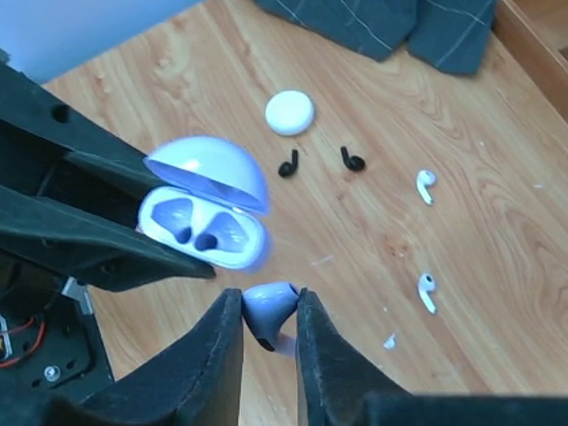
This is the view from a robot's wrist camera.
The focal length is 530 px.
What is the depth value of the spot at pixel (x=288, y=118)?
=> approximately 20.8 inches
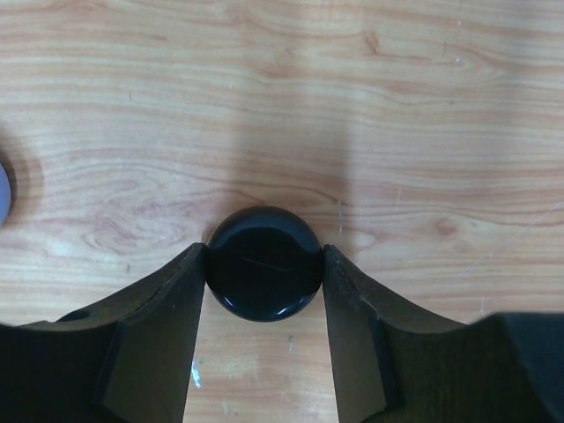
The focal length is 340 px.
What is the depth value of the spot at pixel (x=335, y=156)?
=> approximately 5.7 inches
